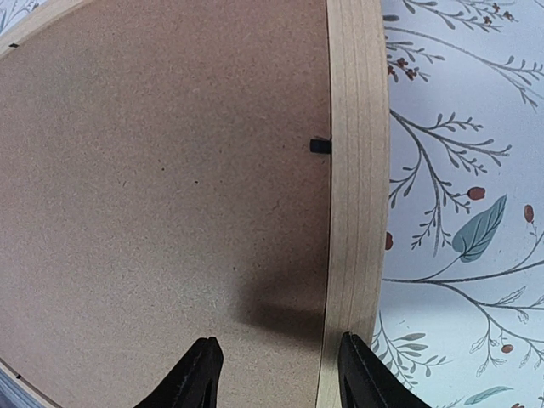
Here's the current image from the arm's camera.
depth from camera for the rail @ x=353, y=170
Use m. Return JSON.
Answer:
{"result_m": 0.088}
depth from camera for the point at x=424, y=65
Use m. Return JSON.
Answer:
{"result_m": 0.096}
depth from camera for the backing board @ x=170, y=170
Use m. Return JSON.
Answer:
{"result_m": 0.106}
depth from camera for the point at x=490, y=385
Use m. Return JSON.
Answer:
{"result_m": 0.106}
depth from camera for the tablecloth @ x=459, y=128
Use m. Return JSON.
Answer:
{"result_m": 0.096}
